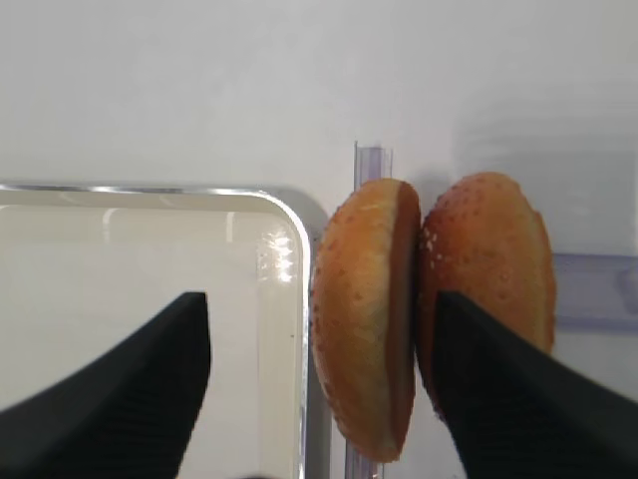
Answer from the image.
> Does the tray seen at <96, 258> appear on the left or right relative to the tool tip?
Left, as far as I can tell.
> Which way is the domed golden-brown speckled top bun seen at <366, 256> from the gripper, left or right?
I'd say right.
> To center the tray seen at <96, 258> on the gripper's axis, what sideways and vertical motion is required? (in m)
Go 0.121 meters to the left and 0.047 meters down.
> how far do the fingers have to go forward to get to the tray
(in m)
About 0.137 meters along the axis.
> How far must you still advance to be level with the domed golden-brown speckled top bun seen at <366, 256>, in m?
Roughly 0.017 meters ahead of the tips.
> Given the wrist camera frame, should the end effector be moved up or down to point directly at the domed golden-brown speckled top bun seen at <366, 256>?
Go up.
